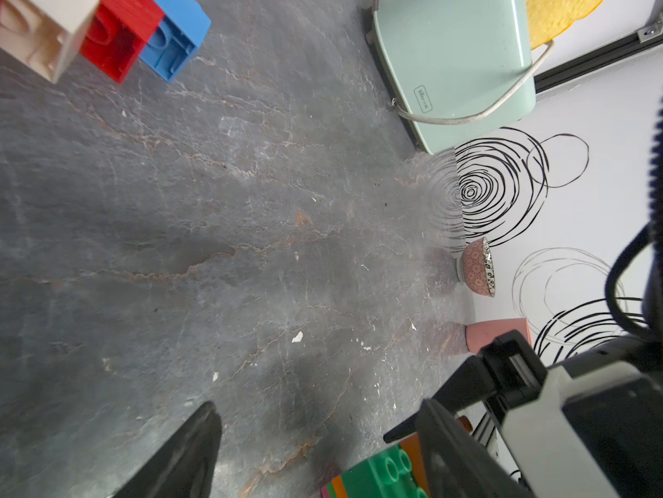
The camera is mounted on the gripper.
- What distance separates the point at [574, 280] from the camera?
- 64.2cm
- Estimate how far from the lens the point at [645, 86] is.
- 62.4cm
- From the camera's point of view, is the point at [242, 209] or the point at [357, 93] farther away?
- the point at [357, 93]
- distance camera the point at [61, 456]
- 9.0cm
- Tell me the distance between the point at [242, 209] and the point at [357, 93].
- 23.5cm
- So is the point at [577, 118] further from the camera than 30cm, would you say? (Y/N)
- Y
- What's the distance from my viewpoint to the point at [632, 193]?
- 61.0cm
